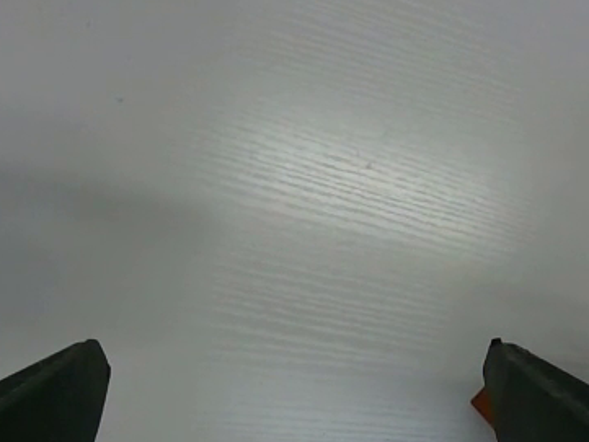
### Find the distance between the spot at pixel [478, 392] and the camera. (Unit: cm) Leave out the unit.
35.2

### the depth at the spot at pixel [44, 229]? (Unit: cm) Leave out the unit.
27.8

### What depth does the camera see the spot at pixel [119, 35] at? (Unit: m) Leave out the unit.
0.276

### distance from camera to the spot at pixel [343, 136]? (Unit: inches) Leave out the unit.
12.1

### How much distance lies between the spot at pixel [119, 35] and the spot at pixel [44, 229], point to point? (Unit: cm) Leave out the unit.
8.8

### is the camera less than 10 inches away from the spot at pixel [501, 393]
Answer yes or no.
yes

